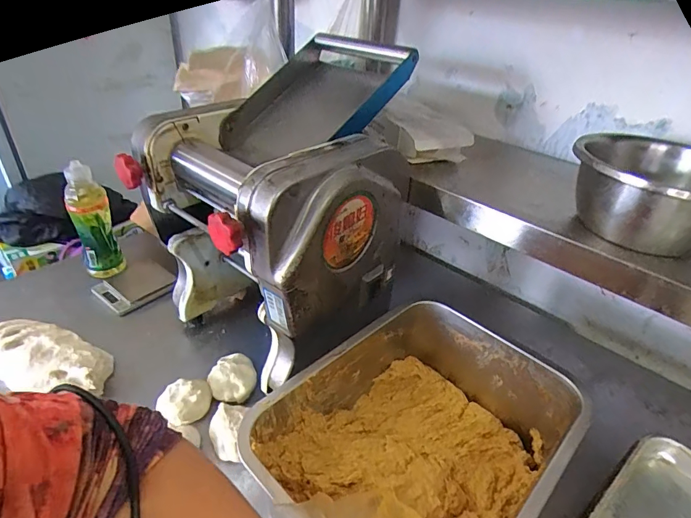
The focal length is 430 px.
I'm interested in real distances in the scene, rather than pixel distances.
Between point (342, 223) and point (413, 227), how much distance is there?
0.52 metres

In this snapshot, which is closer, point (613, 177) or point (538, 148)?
point (613, 177)

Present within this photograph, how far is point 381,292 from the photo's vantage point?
2.228ft

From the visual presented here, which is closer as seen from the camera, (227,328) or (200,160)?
(200,160)

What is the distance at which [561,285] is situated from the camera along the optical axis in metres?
0.81

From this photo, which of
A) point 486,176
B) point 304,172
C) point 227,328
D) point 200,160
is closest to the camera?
point 304,172

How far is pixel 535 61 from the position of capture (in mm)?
722

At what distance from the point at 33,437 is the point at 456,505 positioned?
42.4 centimetres

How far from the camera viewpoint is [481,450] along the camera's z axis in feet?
1.82

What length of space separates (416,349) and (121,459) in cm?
47.4

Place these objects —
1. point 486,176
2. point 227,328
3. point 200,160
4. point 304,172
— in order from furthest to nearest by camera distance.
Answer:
point 227,328, point 486,176, point 200,160, point 304,172

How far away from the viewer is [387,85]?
1.886 ft

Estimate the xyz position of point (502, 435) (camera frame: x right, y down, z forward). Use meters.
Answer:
(0.211, 0.238, 0.573)

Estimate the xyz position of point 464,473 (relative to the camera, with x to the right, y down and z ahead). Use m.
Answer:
(0.149, 0.269, 0.533)

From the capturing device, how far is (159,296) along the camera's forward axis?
790 millimetres

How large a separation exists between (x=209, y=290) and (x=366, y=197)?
0.37 m

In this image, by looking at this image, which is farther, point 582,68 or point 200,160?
point 582,68

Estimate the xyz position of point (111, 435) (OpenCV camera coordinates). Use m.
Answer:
(-0.148, 0.111, 0.269)

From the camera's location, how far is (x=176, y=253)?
649mm

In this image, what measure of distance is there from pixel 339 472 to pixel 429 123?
22.35 inches

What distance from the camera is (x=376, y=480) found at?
476 mm

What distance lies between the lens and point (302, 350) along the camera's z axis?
584 mm

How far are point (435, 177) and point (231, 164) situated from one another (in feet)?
0.99
